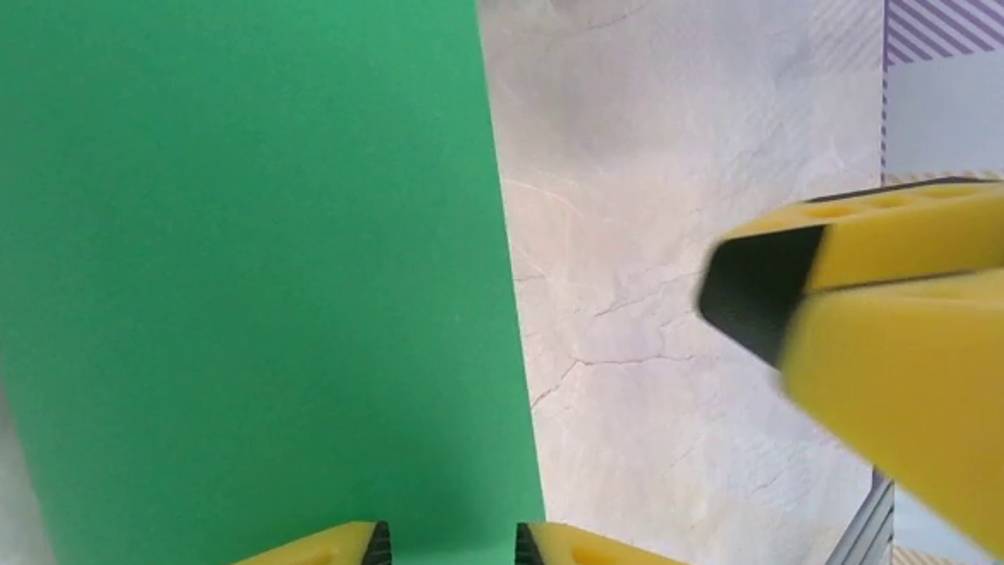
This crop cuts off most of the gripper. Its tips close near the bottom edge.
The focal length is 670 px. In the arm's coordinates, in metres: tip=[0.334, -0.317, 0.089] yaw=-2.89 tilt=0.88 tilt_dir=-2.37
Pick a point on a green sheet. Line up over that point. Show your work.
Green sheet: pixel (204, 101)
Spot straight below the gripper: (211, 457)
Offset right in the image ≈ -0.022 m
Offset up in the image ≈ 0.062 m
Image right, in the arm's axes = (cos(yaw), sin(yaw)) = (cos(-2.89), sin(-2.89)) = (-0.969, -0.249)
Image up, in the arm's axes = (-sin(yaw), cos(yaw)) = (0.249, -0.969)
Move = offset right × image right + offset up × image up = -0.022 × (-0.969, -0.249) + 0.062 × (0.249, -0.969) = (0.037, -0.055) m
Goal = tip + move = (0.334, -0.317) + (0.037, -0.055) = (0.371, -0.372) m
Distance to move = √(0.037² + (-0.055)²) = 0.066 m
Lined up to begin with (within 0.02 m)? 0.066 ≥ 0.02, so no
